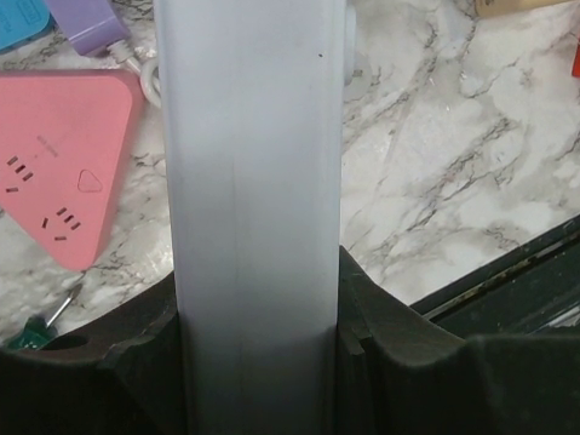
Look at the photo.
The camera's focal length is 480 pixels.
Q: Which would the camera see as farther away: pixel 408,184 or pixel 91,137?
A: pixel 408,184
Q: Could you estimate how far pixel 356,309 is from the camera (cm)? Number only.
A: 9.3
Q: How far into the scene is pixel 349,154, counting from the camera (cm)? Number only.
A: 37.1
Q: how far is pixel 204,270 from pixel 408,184 in real life
[cm] Number only.
A: 32.9
